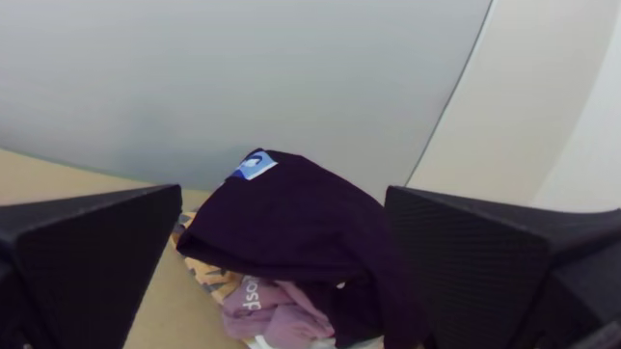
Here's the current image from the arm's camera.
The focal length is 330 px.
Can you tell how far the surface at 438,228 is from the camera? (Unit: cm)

About 8.1 cm.

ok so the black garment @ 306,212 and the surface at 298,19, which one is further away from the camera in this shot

The surface at 298,19.

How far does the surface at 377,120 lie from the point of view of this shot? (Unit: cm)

About 66.2 cm.

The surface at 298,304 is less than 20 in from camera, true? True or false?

True.

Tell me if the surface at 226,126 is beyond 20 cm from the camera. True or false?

True.

